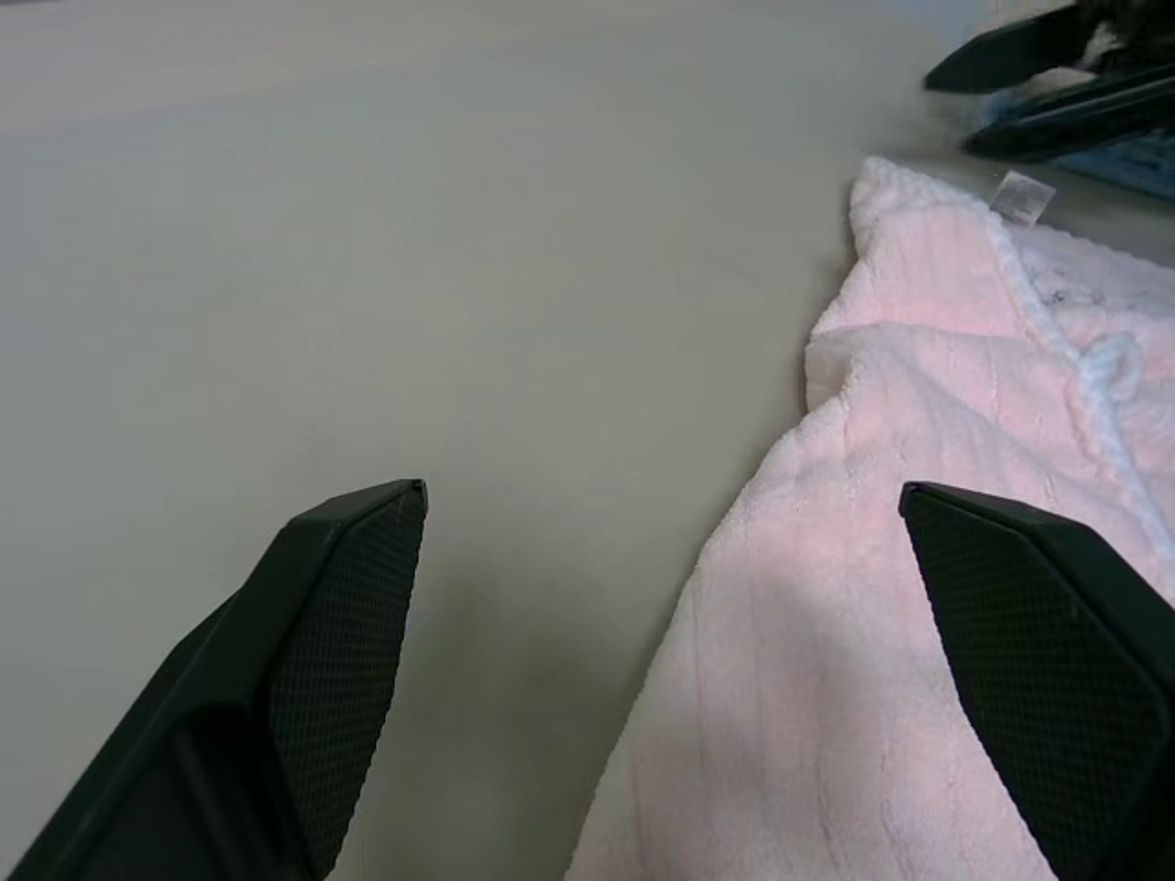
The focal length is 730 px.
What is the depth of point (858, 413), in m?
0.190
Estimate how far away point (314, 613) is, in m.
0.066
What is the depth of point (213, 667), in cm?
6.0
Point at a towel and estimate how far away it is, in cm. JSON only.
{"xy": [994, 358], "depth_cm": 22.2}
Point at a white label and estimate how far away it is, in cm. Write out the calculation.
Position in the image: (1021, 197)
Edges: (999, 186), (1042, 210)
Size in pixels = √((1042 - 999)² + (210 - 186)²) = 49 px
Real size ≈ 2.1 cm
Distance = focal length × real size / size in pixels = 730 × 2.1 / 49 = 31.3 cm
